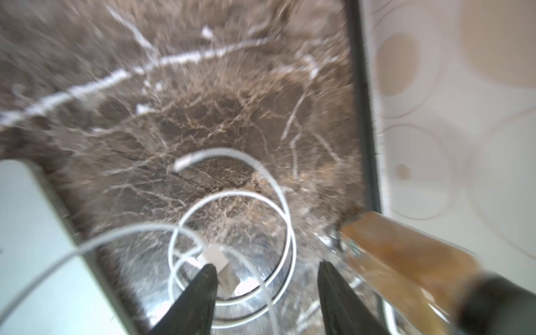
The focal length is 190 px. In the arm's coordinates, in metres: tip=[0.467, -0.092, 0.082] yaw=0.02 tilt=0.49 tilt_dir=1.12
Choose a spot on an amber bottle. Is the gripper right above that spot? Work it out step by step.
Amber bottle: pixel (405, 255)
Where the gripper would land: (249, 227)
Error right in the picture ≈ 0.091 m
Error up in the picture ≈ -0.003 m
Picture right, in the arm's axes = (cos(yaw), sin(yaw)) = (cos(0.02), sin(0.02)) = (1.000, 0.020)
Picture up, in the arm's axes = (-sin(yaw), cos(yaw)) = (-0.020, 1.000)
Move = error right * picture right + error up * picture up = 0.091 * (1.000, 0.020) + (-0.003) * (-0.020, 1.000) = (0.091, -0.001) m
Goal = tip + move = (0.467, -0.092) + (0.091, -0.001) = (0.558, -0.093) m
Distance to move = sqrt(0.091^2 + (-0.001)^2) = 0.091 m
Lined up (within 0.02 m)? 0.091 >= 0.02, so no
